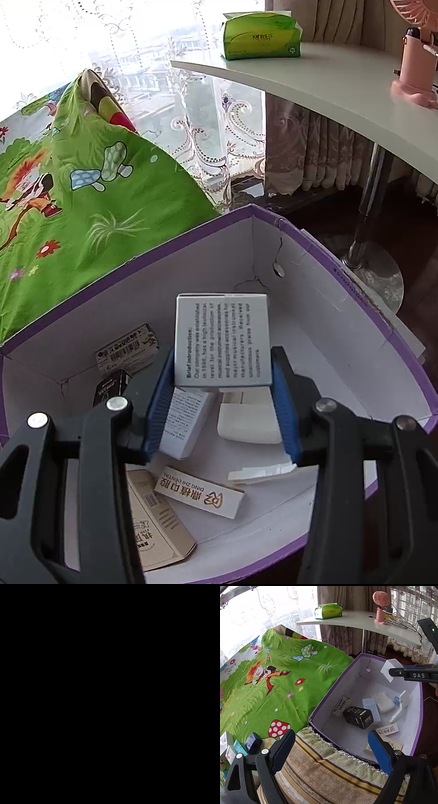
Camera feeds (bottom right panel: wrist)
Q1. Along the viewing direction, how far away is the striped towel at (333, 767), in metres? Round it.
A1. 0.11 metres

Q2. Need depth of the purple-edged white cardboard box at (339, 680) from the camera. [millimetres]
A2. 279 millimetres

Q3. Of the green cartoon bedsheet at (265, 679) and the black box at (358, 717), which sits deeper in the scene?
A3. The green cartoon bedsheet

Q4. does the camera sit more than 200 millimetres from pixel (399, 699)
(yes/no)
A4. Yes

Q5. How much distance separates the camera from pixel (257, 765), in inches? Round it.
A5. 2 inches

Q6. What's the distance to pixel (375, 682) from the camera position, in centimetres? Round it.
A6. 40 centimetres

